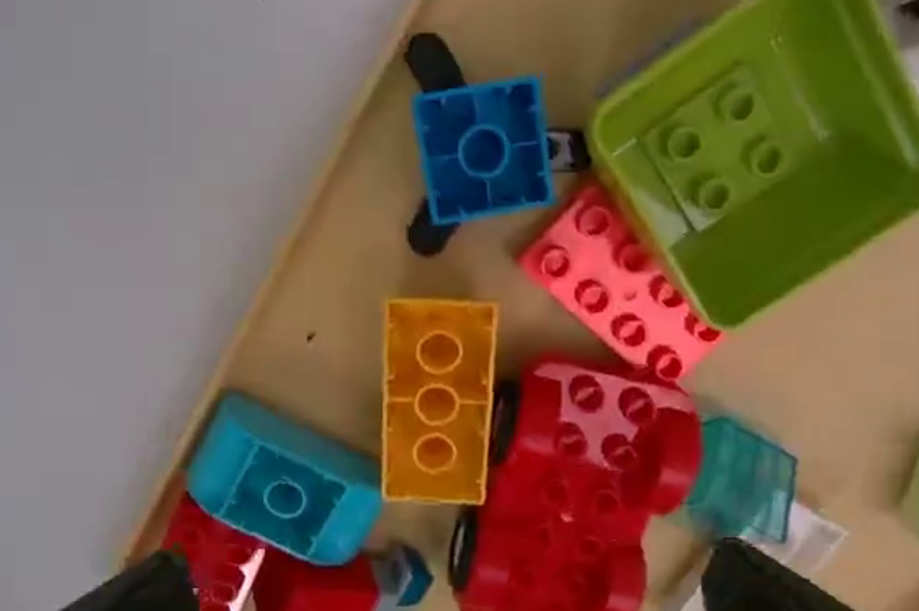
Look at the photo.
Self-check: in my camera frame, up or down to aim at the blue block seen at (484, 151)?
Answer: up
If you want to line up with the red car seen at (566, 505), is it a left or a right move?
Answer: right
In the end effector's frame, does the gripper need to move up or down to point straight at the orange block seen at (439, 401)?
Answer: down
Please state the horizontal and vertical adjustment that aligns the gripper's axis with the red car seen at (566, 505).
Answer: 0.037 metres to the right and 0.062 metres down
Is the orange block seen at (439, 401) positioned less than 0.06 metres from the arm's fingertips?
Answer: no
